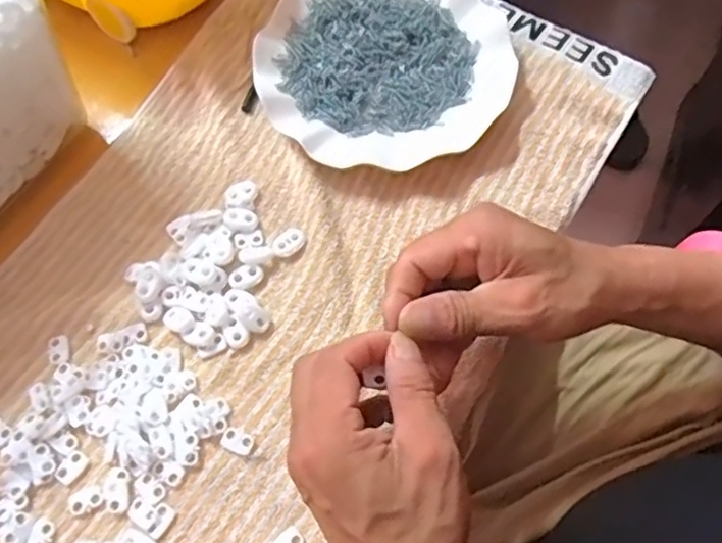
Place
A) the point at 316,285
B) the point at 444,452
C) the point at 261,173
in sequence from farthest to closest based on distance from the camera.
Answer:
1. the point at 261,173
2. the point at 316,285
3. the point at 444,452

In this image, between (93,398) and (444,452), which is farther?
(93,398)

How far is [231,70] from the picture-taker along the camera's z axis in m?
0.481

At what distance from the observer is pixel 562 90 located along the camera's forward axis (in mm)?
468

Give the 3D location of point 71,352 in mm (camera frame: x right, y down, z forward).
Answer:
(-180, 51, 392)

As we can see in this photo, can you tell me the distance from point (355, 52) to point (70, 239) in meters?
0.241

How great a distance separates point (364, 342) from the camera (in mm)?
301

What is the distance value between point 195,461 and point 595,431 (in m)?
0.259

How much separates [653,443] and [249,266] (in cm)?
28.7

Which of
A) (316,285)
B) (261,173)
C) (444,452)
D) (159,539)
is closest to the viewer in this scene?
(444,452)

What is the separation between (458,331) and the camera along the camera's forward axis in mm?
311

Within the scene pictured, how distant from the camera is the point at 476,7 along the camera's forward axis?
48.2 centimetres

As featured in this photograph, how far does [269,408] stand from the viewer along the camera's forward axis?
375mm

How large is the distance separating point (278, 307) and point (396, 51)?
0.213 meters

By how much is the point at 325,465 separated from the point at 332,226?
19.4 cm

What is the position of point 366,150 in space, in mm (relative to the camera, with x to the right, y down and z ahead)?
(4, -83, 439)

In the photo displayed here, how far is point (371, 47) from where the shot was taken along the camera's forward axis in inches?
18.53

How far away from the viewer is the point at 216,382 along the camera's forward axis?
38.0 centimetres

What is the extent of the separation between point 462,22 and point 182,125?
22.2 cm

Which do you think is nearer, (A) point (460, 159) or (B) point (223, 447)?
(B) point (223, 447)

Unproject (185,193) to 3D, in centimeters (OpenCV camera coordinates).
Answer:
(-12.2, -5.4, 44.1)

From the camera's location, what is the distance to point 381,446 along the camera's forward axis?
27.3 centimetres

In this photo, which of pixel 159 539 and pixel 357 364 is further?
pixel 159 539
